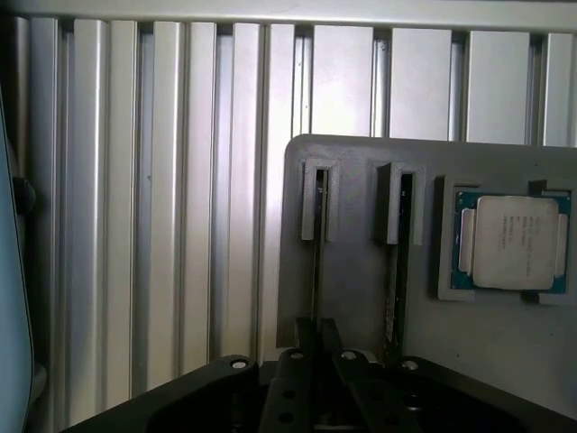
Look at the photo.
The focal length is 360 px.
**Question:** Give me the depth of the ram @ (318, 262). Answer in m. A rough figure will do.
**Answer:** It's 0.17 m away.

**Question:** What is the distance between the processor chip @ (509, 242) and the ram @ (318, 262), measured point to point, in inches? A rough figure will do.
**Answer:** They're about 3 in apart.

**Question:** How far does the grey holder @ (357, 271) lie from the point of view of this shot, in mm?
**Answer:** Approximately 172 mm.

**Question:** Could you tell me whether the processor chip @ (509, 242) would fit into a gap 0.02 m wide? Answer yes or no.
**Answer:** No.

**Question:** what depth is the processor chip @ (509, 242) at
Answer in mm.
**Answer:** Looks like 158 mm.

